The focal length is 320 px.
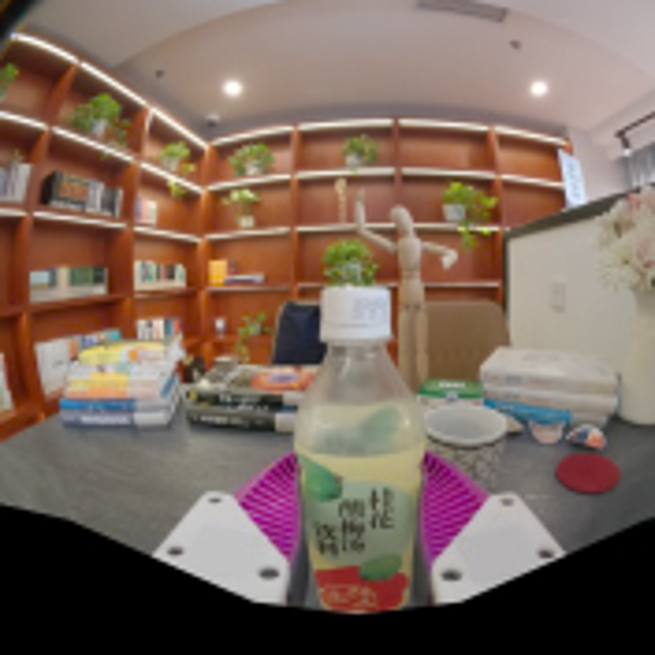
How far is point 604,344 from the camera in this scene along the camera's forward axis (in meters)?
0.590

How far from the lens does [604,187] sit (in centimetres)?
182.7

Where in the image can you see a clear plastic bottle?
(359, 463)

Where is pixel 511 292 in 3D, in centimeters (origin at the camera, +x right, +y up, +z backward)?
(77.3, 14.7, -121.1)

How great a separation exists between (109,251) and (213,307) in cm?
122.5

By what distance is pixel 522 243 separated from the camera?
3.515 ft

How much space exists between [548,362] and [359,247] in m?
1.957

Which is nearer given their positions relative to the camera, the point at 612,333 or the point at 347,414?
the point at 347,414

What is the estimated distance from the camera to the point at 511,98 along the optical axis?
67.10 inches

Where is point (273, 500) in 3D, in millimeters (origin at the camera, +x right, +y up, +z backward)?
(-20, -59, -99)

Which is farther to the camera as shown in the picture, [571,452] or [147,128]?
[147,128]

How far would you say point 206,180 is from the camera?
2.508 m

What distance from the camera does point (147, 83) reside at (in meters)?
1.514

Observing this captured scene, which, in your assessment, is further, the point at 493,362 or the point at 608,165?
the point at 608,165

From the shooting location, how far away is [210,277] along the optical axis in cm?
274.8

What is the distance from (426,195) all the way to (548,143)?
1294 mm

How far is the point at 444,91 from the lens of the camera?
182.2 centimetres

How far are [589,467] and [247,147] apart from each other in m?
3.033
